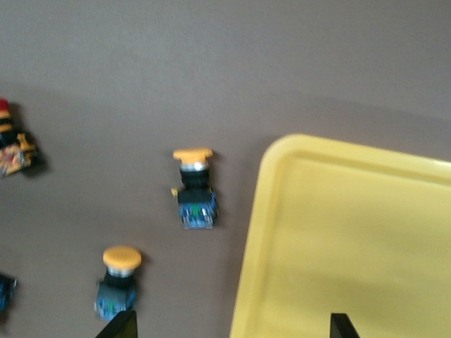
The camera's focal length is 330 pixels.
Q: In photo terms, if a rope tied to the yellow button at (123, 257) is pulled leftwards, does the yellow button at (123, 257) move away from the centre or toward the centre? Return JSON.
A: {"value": "away from the centre"}
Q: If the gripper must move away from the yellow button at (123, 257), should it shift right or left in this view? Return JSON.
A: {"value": "right"}
